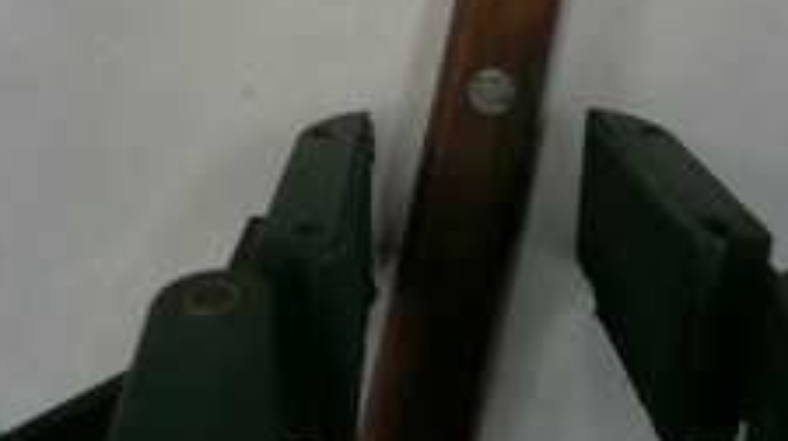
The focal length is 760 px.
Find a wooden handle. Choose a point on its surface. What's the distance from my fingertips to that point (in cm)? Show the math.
Where the fingertips would meet: pixel (480, 170), depth ~ 11.4 cm
Wooden handle: pixel (425, 407), depth ~ 10.4 cm
Forward = object depth - fingertip depth = 10.4 - 11.4 = -1.0 cm
Right of the fingertips ~ -0.8 cm
Down from the fingertips ~ 3.2 cm
Total distance = sqrt(forward**2 + right**2 + down**2) = sqrt((-1.0)**2 + (-0.8)**2 + 3.2**2) = 3.4 cm
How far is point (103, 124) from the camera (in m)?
0.11
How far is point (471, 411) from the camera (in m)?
0.10
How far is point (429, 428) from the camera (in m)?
0.10
